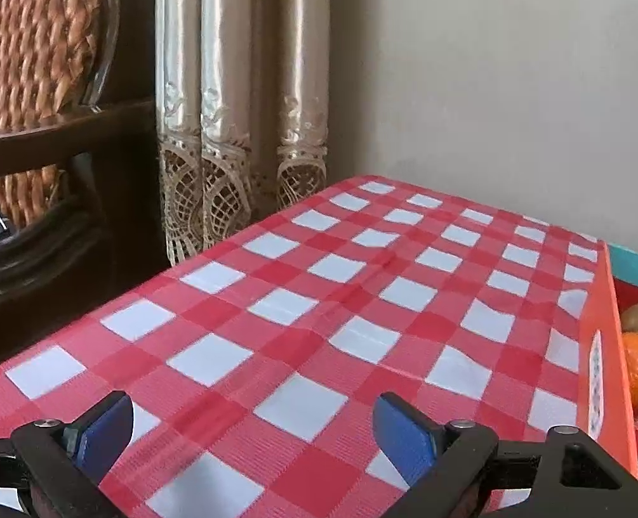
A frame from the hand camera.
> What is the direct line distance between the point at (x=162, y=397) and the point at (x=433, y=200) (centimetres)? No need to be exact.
36 centimetres
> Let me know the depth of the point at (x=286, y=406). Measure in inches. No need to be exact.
8 inches
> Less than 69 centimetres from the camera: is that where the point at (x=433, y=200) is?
yes
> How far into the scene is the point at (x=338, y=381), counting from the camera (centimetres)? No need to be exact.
22 centimetres
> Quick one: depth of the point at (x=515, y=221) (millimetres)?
454 millimetres
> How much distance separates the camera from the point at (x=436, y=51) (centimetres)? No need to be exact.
51 centimetres
